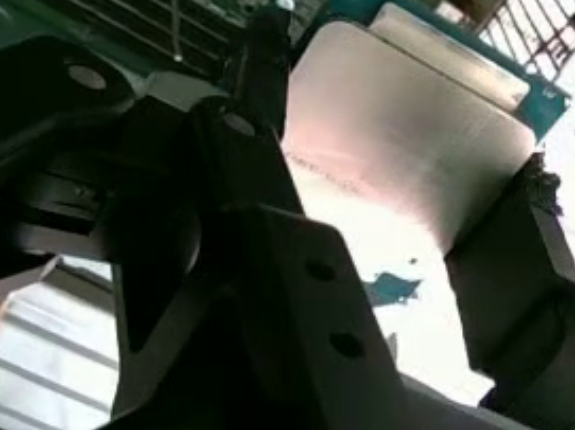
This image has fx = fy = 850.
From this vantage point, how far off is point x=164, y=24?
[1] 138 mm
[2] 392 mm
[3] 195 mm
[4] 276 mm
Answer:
2
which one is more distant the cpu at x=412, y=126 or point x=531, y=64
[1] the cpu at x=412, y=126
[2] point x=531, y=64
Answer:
2
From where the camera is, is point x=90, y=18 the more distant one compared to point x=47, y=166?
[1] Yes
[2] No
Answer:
1
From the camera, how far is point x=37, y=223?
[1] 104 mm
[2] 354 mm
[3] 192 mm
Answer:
1
